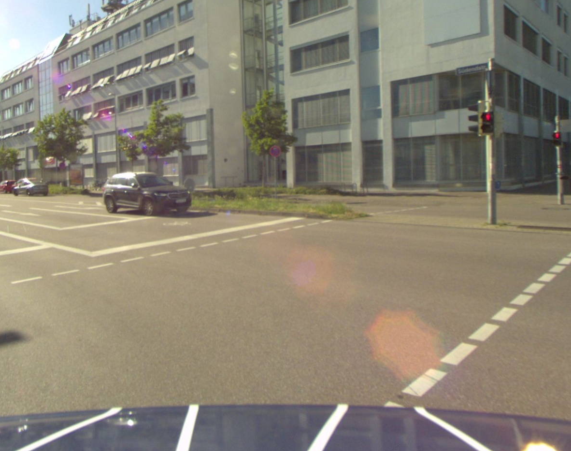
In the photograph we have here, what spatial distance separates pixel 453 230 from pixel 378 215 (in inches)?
169

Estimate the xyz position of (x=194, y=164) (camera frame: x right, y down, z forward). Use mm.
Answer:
(-8895, -5789, 41048)

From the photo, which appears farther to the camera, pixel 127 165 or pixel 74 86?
pixel 74 86

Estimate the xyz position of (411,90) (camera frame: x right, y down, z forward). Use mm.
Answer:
(7116, -8026, 27456)

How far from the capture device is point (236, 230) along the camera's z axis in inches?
506

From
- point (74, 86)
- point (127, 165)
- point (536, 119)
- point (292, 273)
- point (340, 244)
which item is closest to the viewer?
point (292, 273)

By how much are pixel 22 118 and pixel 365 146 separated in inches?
2291

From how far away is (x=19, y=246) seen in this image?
35.1ft

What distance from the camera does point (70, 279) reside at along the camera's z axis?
23.9 feet

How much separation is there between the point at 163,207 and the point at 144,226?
6.15 ft

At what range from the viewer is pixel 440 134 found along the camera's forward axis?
88.3 feet

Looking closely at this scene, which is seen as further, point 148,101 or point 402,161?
point 148,101

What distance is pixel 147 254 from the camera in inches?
372

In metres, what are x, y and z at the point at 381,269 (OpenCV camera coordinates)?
(1.53, 0.72, 8.14)

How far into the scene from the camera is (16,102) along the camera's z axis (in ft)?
208

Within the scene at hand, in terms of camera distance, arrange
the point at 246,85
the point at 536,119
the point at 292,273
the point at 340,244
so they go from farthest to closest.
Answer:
the point at 246,85, the point at 536,119, the point at 340,244, the point at 292,273

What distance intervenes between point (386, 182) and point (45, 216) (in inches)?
790

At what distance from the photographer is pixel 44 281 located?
7.12 metres

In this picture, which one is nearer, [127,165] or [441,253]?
[441,253]

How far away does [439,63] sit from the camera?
86.1 ft

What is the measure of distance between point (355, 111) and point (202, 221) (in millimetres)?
17872

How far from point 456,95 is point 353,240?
24384 mm

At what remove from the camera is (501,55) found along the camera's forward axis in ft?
83.1
